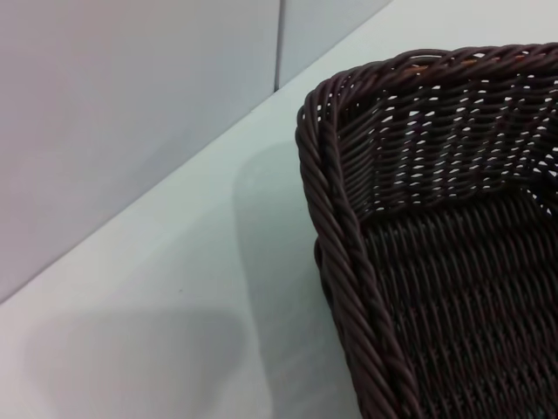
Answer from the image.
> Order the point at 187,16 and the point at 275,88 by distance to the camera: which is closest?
the point at 187,16
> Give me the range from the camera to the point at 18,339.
11.6 inches
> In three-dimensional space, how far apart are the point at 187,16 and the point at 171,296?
6.1 inches
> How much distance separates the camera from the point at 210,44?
11.1 inches
